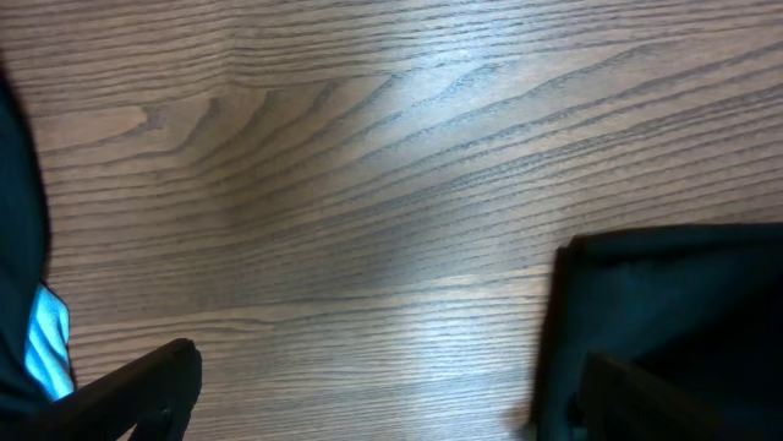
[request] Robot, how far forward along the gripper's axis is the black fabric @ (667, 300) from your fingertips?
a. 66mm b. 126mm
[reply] b
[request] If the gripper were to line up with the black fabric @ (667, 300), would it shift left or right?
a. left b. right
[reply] b
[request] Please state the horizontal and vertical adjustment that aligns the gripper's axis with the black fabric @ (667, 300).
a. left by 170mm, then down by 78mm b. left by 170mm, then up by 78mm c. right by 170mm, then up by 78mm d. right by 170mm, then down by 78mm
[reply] d
